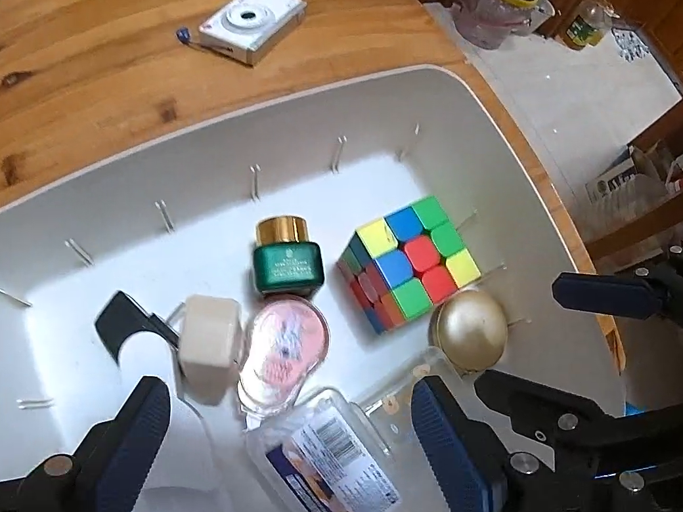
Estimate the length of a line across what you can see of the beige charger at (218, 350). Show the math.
Real span ≈ 2.8 cm
Edges: (178, 347), (240, 352)
Apparent span = √((240 − 178)² + (352 − 347)²) = 62 px
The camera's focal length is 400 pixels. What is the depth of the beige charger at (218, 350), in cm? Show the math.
Distance = focal length × real span ÷ apparent span = 400 × 2.8 ÷ 62 = 18.1 cm
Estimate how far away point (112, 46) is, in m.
0.287
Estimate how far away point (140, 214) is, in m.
0.214
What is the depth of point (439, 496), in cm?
21.0
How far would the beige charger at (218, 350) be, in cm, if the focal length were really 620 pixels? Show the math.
Distance = focal length × real span ÷ apparent span = 620 × 2.8 ÷ 62 = 28.0 cm
